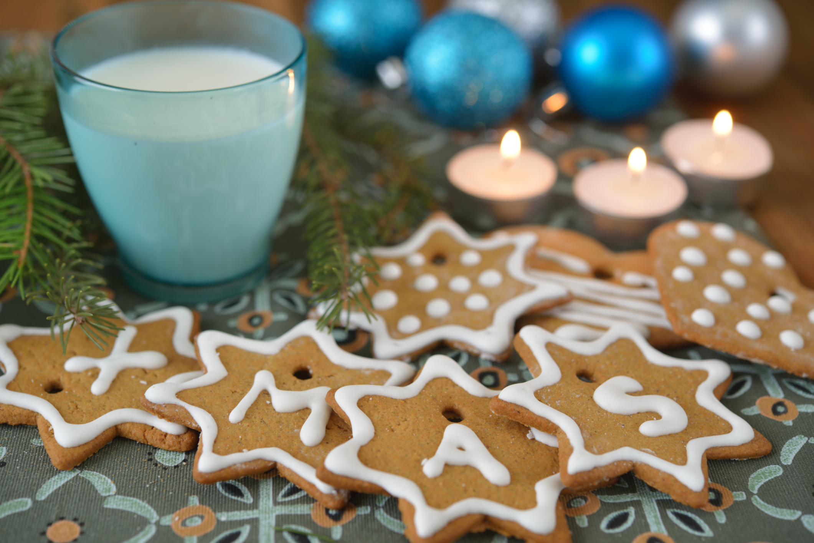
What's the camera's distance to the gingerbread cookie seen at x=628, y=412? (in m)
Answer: 0.285 m.
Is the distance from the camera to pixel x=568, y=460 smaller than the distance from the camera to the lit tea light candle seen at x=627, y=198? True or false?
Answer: True.
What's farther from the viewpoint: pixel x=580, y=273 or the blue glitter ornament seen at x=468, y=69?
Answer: The blue glitter ornament seen at x=468, y=69.
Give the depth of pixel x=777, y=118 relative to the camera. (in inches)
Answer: 17.6 in.
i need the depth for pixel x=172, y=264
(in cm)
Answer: 32.3 cm.
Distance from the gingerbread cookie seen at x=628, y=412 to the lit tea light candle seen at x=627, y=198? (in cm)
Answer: 11.2 cm.
